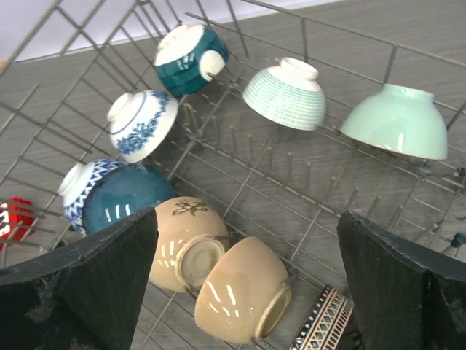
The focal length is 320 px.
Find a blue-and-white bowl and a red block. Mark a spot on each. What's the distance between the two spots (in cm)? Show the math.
Blue-and-white bowl: at (142, 114), depth ≈ 41.7 cm
Red block: at (6, 218), depth ≈ 52.0 cm
Difference across the image ≈ 30.4 cm
Depth difference = 52.0 - 41.7 = 10.3 cm
Straight-line distance = √(difference across the image² + depth difference²) = √(30.4² + 10.3²) = 32.1 cm
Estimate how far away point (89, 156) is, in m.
0.564
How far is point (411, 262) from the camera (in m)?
0.084
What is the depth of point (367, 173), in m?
0.444
